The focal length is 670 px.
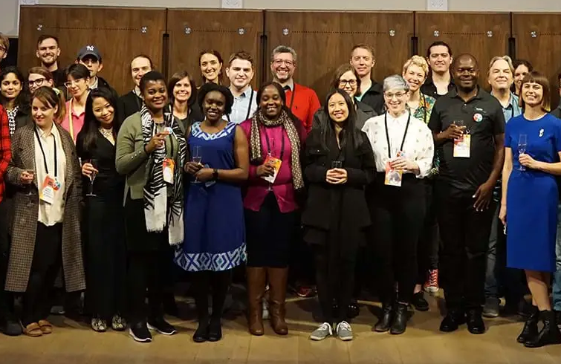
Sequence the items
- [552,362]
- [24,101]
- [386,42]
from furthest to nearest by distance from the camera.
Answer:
[386,42]
[24,101]
[552,362]

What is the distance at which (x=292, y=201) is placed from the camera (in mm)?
3666

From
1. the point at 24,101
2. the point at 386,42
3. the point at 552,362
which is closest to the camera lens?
the point at 552,362

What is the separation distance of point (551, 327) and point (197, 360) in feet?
6.11

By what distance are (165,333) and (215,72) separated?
5.76 feet

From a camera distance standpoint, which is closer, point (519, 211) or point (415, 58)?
point (519, 211)

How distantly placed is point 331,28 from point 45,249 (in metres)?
3.05

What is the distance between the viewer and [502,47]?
5.53m

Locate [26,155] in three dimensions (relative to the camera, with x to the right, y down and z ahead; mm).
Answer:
(-1369, -142, 3603)

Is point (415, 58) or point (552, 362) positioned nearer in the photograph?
point (552, 362)

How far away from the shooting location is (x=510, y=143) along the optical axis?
3688 millimetres

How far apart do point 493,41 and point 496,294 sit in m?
2.33

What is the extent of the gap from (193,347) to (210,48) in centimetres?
290

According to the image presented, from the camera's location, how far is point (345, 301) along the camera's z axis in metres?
3.65

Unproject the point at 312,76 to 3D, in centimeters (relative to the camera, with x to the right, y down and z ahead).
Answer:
(26, -87, 555)

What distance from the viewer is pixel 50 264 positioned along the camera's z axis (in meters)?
3.63

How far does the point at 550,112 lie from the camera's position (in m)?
3.99

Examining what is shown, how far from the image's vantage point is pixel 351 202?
11.8ft

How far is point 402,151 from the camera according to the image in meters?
3.60

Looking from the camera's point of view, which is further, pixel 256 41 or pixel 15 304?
pixel 256 41

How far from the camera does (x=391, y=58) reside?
18.2ft

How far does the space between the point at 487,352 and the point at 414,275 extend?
1.82 feet

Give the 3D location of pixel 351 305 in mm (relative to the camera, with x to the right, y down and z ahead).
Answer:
(433, 751, 4072)
